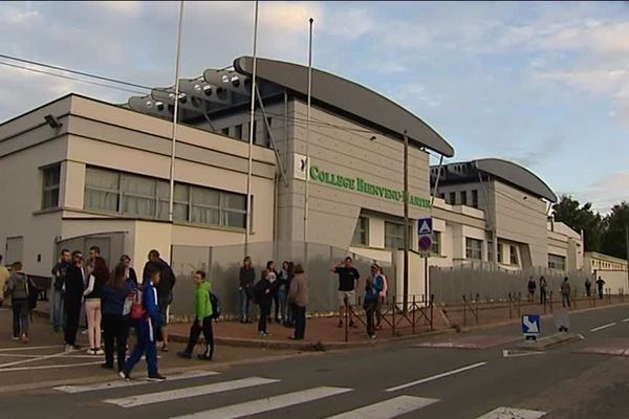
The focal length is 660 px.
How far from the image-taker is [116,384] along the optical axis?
986 centimetres

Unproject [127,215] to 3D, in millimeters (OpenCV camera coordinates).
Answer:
(-6602, 203, 23328)

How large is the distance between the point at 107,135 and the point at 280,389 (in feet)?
51.0

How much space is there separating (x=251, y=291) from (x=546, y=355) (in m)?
8.31

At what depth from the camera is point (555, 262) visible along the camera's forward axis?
66812mm

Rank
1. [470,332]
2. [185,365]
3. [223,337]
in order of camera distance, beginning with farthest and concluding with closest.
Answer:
[470,332] > [223,337] > [185,365]

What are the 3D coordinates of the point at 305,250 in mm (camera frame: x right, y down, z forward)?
(-304, 1412, 22547)

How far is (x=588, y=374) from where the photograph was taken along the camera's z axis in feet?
36.8

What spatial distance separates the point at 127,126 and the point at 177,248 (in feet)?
22.8

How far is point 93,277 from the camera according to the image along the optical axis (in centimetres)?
1216

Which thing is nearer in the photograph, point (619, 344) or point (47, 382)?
point (47, 382)

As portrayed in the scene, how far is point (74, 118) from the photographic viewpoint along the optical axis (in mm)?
21891

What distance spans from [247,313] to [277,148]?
38.9 ft

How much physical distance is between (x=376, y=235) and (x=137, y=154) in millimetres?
16009

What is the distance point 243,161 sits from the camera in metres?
27.8

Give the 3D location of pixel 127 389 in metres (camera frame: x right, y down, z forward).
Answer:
(-2.70, 2.59, 9.53)

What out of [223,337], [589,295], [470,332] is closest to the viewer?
[223,337]

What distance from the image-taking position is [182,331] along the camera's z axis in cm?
1634

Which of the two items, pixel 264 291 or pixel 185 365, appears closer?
pixel 185 365

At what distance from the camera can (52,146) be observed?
73.6 feet

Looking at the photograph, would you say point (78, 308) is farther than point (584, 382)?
Yes

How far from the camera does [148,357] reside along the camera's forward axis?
406 inches

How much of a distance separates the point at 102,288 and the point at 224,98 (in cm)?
2112
